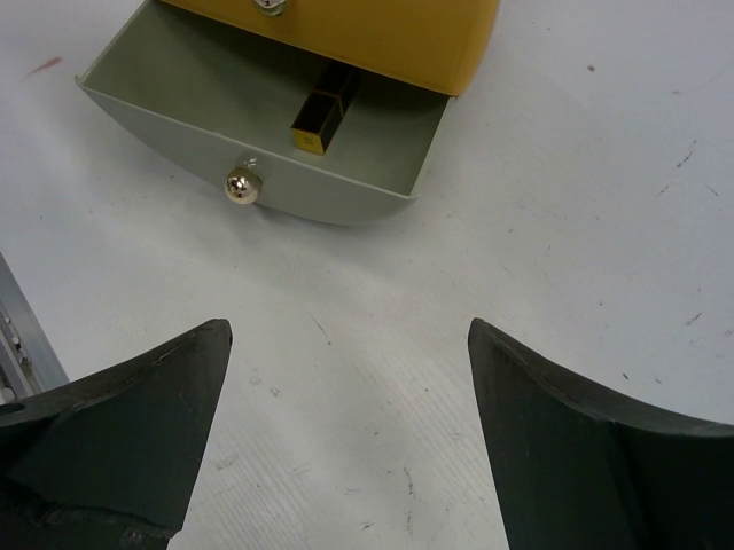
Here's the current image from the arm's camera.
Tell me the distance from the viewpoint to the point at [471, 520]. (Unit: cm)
It's about 27.0 cm away.
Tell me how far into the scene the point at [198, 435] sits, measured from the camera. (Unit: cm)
Approximately 12.5 cm.
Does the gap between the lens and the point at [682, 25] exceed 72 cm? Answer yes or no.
no
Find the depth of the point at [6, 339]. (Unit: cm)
31.3 cm from the camera.
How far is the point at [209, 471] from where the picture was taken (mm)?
It's roughly 280 mm from the lens.
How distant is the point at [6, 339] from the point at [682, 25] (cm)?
They're about 61.5 cm apart.
